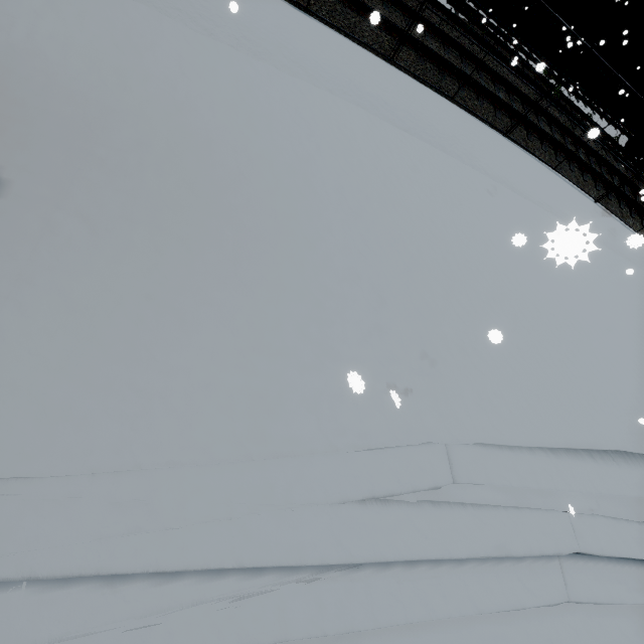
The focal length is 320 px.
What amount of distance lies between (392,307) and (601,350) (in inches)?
164

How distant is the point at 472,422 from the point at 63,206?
388 cm

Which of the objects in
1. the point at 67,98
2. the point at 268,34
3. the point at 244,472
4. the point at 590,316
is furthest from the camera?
the point at 590,316

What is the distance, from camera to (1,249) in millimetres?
1997

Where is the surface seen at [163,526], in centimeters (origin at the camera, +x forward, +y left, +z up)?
(174, 86, -111)

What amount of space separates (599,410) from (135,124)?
630 cm

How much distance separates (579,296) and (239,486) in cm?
640

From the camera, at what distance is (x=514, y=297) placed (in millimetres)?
4621

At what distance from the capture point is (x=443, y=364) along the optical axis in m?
3.32

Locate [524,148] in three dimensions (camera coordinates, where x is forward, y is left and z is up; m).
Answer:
(8.73, -5.50, 4.70)

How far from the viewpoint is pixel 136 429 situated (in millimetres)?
1903

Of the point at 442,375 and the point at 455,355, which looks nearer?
the point at 442,375

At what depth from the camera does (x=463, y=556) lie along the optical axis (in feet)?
8.05

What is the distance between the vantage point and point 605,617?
10.4 ft

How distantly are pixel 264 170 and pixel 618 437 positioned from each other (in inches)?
218

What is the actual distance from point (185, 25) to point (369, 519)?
20.3ft

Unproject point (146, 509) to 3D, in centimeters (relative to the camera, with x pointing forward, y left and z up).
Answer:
(174, 95, -101)

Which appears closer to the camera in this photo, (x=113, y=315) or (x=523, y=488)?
(x=113, y=315)

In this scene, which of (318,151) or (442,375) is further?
(318,151)

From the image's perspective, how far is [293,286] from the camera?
2.91 m

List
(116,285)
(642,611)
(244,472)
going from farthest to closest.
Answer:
(642,611) > (116,285) > (244,472)

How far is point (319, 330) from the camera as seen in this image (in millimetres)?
2812

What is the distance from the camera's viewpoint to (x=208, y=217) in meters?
2.82
